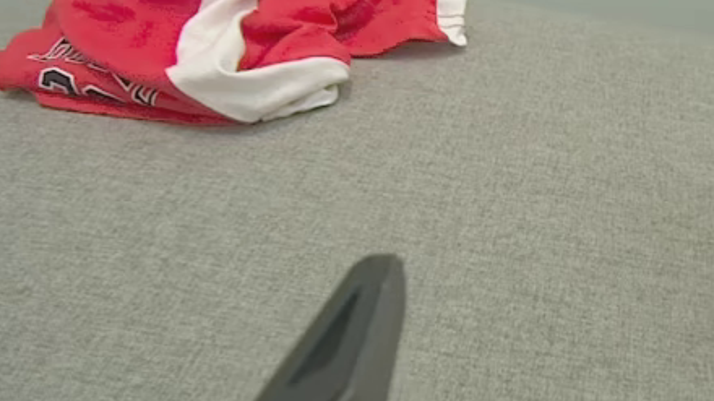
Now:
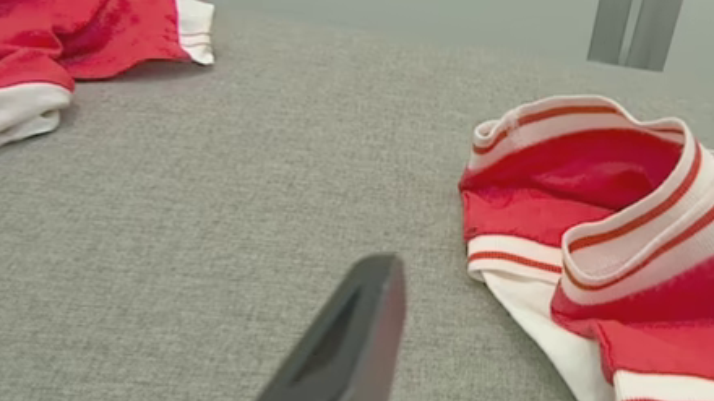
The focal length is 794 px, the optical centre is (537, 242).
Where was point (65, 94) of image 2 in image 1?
[345, 70]
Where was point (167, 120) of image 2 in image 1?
[433, 99]
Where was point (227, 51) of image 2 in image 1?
[475, 33]
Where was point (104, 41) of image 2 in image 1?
[367, 19]
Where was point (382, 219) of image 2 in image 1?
[647, 208]
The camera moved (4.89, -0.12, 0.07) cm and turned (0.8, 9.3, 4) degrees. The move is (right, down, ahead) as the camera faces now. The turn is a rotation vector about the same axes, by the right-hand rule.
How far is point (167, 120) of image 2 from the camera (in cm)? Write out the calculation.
Match in image 1: (433, 99)
Lens distortion: small
Without the rotation = (433, 99) rotated by (-0.8, -9.3, -4) degrees = (289, 118)
Parallax in x = 289 − 167 = 122 px
Pixels from centre = 289 − 537 = -248 px
Depth = (focal length × move right − pixels from centre × move ahead) / parallax = (794 × 4.89 − (-248) × 0.07) / 122 = (3882.66 − (-17.36)) / 122 = 3900.02 / 122 = 32.0 cm
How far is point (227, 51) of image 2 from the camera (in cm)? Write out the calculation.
Match in image 1: (475, 33)
Lens distortion: small
Without the rotation = (475, 33) rotated by (-0.8, -9.3, -4) degrees = (328, 49)
Parallax in x = 328 − 227 = 101 px
Pixels from centre = 328 − 537 = -209 px
Depth = (focal length × move right − pixels from centre × move ahead) / parallax = (794 × 4.89 − (-209) × 0.07) / 101 = (3882.66 − (-14.63)) / 101 = 3897.29 / 101 = 38.6 cm
